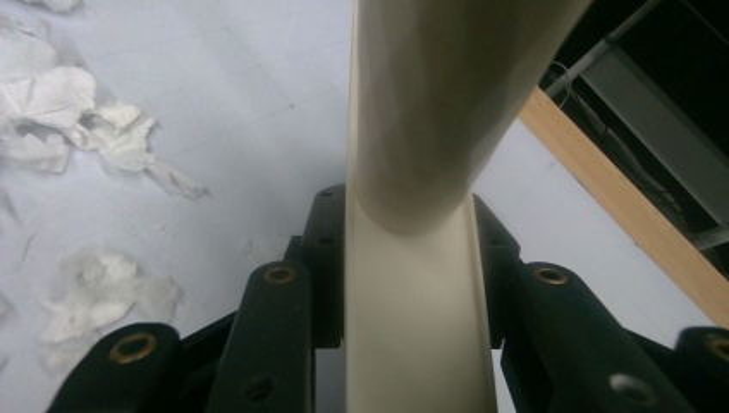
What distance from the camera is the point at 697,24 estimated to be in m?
1.118

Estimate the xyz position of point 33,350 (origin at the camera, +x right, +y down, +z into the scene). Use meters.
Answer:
(-0.102, 0.045, 0.115)

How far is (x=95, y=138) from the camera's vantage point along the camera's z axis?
0.500 ft

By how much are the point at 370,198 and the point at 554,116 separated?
311mm

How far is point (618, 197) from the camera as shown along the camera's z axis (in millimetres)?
311

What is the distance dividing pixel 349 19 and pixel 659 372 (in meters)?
0.260

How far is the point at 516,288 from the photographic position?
0.071 meters

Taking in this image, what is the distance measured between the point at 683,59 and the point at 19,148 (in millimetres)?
1602

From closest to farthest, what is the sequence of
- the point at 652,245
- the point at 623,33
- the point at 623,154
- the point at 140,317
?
the point at 140,317
the point at 652,245
the point at 623,33
the point at 623,154

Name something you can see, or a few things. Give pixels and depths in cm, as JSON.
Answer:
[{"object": "brush", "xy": [413, 284], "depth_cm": 7.7}]

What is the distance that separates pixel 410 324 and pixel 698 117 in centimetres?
158.8

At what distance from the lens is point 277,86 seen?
20.3 centimetres

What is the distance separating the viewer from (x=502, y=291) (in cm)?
7.9

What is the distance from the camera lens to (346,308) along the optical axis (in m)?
0.074

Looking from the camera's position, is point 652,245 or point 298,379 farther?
point 652,245

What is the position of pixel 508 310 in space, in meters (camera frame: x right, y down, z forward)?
(0.030, 0.022, 0.077)

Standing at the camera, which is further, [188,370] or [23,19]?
[23,19]

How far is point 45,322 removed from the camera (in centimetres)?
11.9
